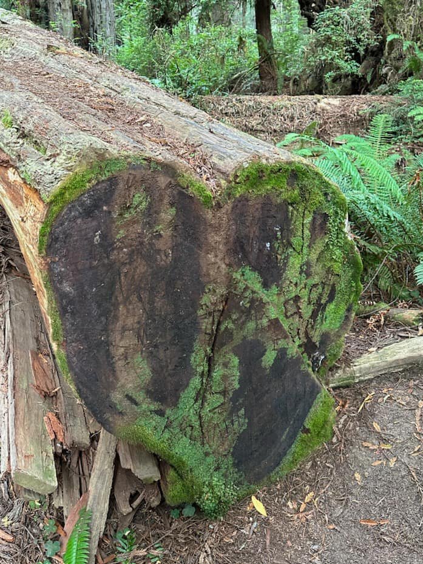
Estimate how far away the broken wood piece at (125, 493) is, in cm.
243.6
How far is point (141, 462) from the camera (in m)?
2.326
